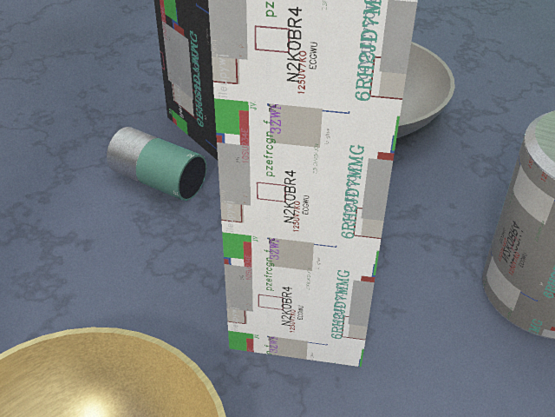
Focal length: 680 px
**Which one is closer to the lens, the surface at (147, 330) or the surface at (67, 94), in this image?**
the surface at (147, 330)

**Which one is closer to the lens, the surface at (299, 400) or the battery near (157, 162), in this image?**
the surface at (299, 400)

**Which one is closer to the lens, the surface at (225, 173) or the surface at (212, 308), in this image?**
the surface at (225, 173)

